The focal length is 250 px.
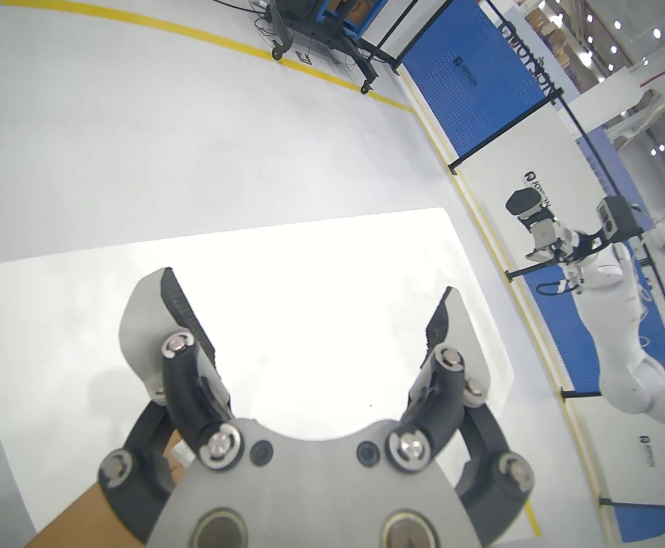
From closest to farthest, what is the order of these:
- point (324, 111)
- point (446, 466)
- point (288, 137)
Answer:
point (446, 466) < point (288, 137) < point (324, 111)

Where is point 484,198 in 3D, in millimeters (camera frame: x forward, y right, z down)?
(2793, 1917, -921)

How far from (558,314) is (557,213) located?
1080 mm

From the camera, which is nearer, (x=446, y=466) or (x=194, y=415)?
(x=194, y=415)

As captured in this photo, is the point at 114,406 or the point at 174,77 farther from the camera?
the point at 174,77

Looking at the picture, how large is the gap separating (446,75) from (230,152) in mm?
2982

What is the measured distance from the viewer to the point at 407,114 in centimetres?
276.5

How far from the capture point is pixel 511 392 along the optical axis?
200.4 centimetres

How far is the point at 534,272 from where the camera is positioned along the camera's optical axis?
264.4cm

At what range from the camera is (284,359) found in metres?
0.323

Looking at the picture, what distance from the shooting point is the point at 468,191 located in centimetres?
289.3

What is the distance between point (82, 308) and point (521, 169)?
3.433 m

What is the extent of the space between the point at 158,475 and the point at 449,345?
103mm

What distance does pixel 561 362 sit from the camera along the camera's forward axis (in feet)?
8.498

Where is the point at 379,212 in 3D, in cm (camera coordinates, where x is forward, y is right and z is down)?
(173.3, 42.9, -46.1)

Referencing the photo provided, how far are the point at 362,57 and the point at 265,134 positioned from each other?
5.067 ft

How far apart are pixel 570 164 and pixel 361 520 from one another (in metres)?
3.346

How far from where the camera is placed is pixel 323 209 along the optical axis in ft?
4.642

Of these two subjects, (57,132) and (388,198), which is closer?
(57,132)

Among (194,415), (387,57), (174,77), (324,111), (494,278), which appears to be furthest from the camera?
(387,57)

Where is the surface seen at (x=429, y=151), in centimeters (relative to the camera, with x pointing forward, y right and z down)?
(274.6, 126.0, -143.4)

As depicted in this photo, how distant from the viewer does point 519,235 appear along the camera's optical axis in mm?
2631

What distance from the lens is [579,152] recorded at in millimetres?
2073
